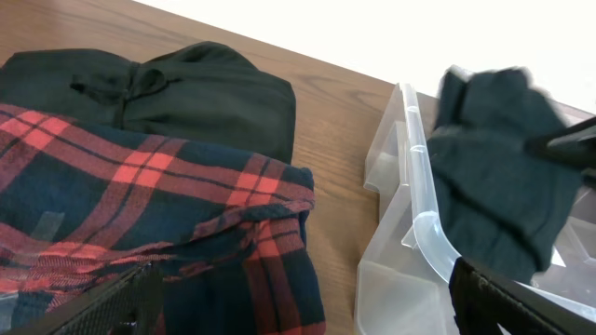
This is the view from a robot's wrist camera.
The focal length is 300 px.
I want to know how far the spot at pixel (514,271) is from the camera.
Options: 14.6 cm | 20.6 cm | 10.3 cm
20.6 cm
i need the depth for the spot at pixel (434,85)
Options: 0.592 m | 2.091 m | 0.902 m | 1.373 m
0.592 m
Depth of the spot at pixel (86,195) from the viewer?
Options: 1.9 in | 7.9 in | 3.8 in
7.9 in
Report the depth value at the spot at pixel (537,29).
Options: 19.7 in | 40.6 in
19.7 in
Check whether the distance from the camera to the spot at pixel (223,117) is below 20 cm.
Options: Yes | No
No
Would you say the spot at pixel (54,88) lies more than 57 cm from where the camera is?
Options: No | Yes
No
